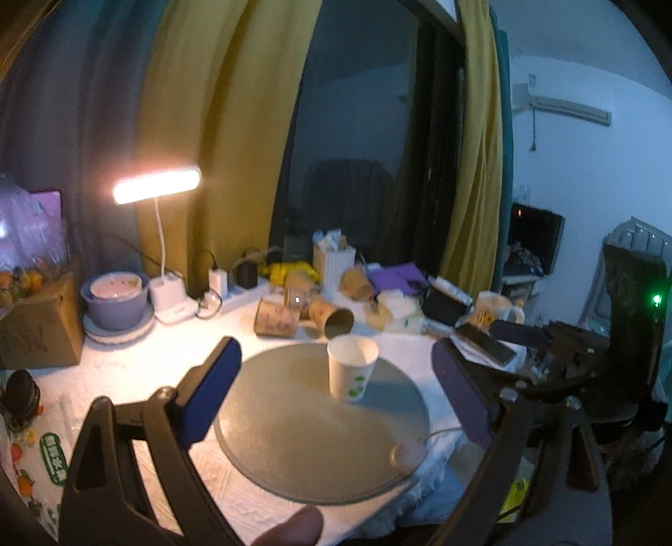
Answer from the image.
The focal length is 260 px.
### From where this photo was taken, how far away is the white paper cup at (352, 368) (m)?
~0.314 m

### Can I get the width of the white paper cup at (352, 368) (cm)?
~6.1 cm

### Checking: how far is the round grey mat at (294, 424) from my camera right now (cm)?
~29.5 cm

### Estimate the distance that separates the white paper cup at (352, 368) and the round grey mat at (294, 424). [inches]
~4.3 in

